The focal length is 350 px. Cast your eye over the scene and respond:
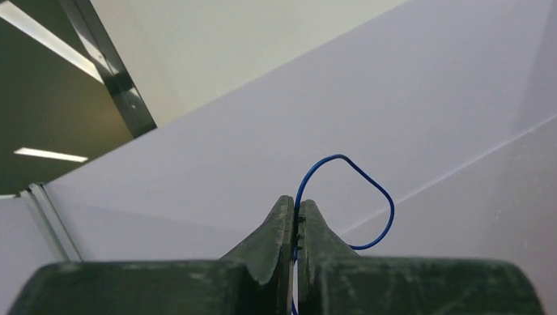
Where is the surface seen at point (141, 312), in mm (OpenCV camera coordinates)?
(-12, 14, 32)

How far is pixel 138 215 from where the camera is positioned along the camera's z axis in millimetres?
682

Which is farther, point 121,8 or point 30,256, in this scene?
point 121,8

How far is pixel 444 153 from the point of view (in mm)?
690

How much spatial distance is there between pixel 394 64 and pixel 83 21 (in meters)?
0.675

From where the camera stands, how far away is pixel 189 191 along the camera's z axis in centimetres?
68.6

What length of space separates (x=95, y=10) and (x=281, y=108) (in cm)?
47.2

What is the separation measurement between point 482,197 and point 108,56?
84.4cm

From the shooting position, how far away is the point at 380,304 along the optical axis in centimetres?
3.1

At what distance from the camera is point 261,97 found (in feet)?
2.295

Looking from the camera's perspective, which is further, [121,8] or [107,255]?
[121,8]

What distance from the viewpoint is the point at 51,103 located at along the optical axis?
755 mm

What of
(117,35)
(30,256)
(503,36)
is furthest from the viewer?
(117,35)

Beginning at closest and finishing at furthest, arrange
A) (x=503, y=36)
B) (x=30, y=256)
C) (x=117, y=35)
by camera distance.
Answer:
(x=30, y=256) < (x=503, y=36) < (x=117, y=35)

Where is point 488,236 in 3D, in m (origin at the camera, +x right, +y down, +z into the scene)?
(0.426, 0.159, 0.677)

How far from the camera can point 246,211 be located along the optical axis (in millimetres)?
683

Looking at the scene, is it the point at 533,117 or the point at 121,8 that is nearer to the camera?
the point at 533,117

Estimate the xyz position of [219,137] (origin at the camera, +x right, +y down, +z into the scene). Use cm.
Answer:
(-11.3, -3.9, 69.4)

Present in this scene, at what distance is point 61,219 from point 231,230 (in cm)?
31.9

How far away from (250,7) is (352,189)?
0.467 meters

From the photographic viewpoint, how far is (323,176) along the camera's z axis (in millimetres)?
688

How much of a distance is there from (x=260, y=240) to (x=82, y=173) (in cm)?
69.6

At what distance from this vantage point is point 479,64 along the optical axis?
0.703 meters
